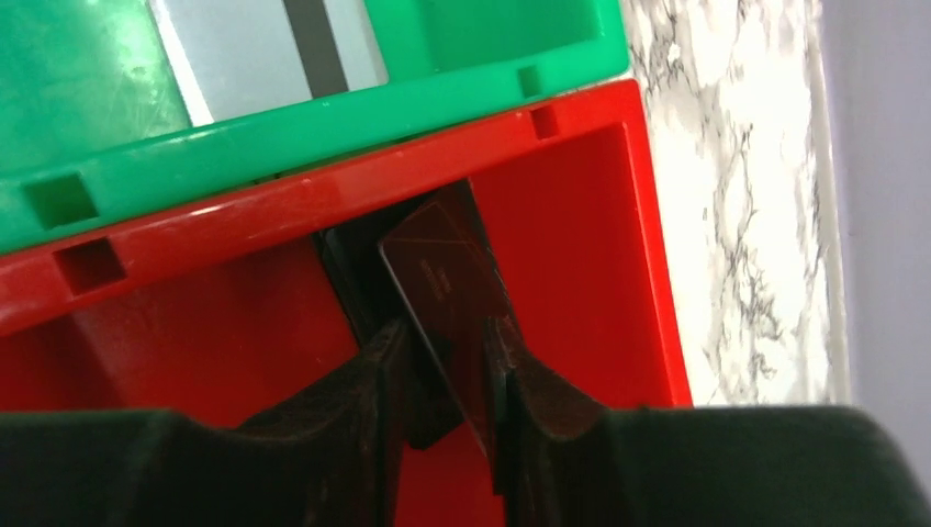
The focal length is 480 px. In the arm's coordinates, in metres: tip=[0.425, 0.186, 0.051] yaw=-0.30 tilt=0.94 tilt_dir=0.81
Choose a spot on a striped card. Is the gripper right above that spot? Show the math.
Striped card: pixel (275, 38)
Going straight down, the gripper lands at: (402, 310)
Offset right in the image: about -0.044 m
Offset up in the image: about 0.089 m
Image right, in the arm's axes = (cos(yaw), sin(yaw)) = (cos(-0.30), sin(-0.30)) = (0.955, -0.296)
Image up, in the arm's axes = (-sin(yaw), cos(yaw)) = (0.296, 0.955)
Move = offset right * image right + offset up * image up = -0.044 * (0.955, -0.296) + 0.089 * (0.296, 0.955) = (-0.016, 0.098) m
New position = tip + move = (0.425, 0.186) + (-0.016, 0.098) = (0.409, 0.284) m
Distance to move = sqrt((-0.016)^2 + 0.098^2) = 0.099 m
Lined up (within 0.02 m)? 0.099 >= 0.02, so no
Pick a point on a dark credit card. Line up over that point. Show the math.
Dark credit card: pixel (439, 264)
Going straight down, the gripper lands at: (402, 310)
Offset right in the image: about 0.009 m
Offset up in the image: about 0.018 m
Image right, in the arm's axes = (cos(yaw), sin(yaw)) = (cos(-0.30), sin(-0.30)) = (0.955, -0.296)
Image up, in the arm's axes = (-sin(yaw), cos(yaw)) = (0.296, 0.955)
Move = offset right * image right + offset up * image up = 0.009 * (0.955, -0.296) + 0.018 * (0.296, 0.955) = (0.014, 0.015) m
New position = tip + move = (0.425, 0.186) + (0.014, 0.015) = (0.439, 0.201) m
Distance to move = sqrt(0.014^2 + 0.015^2) = 0.021 m
Already lined up (within 0.02 m)? 0.021 >= 0.02, so no
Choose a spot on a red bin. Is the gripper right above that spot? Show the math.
Red bin: pixel (571, 220)
Going straight down, the gripper lands at: (402, 310)
Offset right in the image: about 0.031 m
Offset up in the image: about 0.033 m
Image right, in the arm's axes = (cos(yaw), sin(yaw)) = (cos(-0.30), sin(-0.30)) = (0.955, -0.296)
Image up, in the arm's axes = (-sin(yaw), cos(yaw)) = (0.296, 0.955)
Move = offset right * image right + offset up * image up = 0.031 * (0.955, -0.296) + 0.033 * (0.296, 0.955) = (0.039, 0.022) m
New position = tip + move = (0.425, 0.186) + (0.039, 0.022) = (0.464, 0.208) m
Distance to move = sqrt(0.039^2 + 0.022^2) = 0.045 m
Lined up (within 0.02 m)? 0.045 >= 0.02, so no
